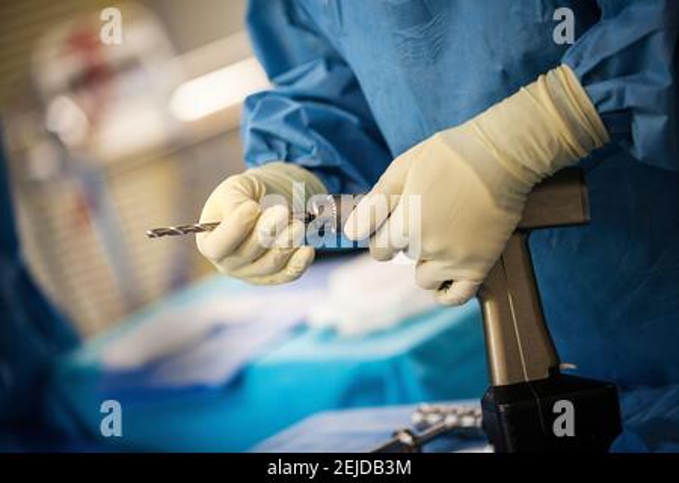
Q1. depth from camera for the black drill base at pixel column 540, row 415
Report lengths in cm. Leave out the unit.
A1. 84.8

Q2. What distance separates the latex surgical glove at pixel column 477, row 183 from the camera in cm? Leave out the unit.
A2. 88.1

Q3. What's the as-the-crow-flies distance from the latex surgical glove at pixel column 477, row 183 to the black drill base at pixel column 540, row 415 in cm? Leave out the unit.
A3. 16.8

Q4. distance the surface at column 507, row 2 and the surgical drill at pixel column 518, row 335
Report lengths in cm. Leave out the unit.
A4. 25.7

